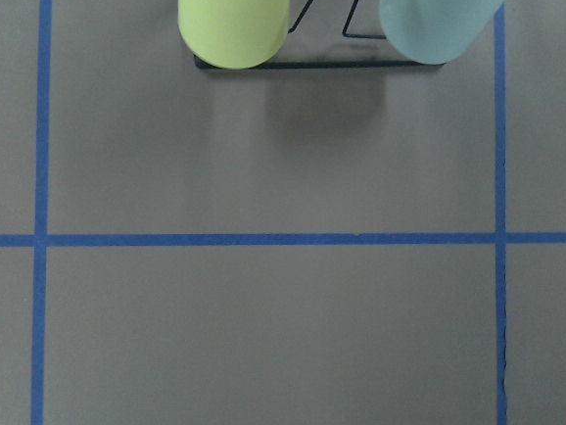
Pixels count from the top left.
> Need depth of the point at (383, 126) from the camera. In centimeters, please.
36.1 cm
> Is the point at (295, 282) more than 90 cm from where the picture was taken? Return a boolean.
false
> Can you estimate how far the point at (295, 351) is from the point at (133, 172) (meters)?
0.193 m
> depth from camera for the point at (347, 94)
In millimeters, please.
364 mm
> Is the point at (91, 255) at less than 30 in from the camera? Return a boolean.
true
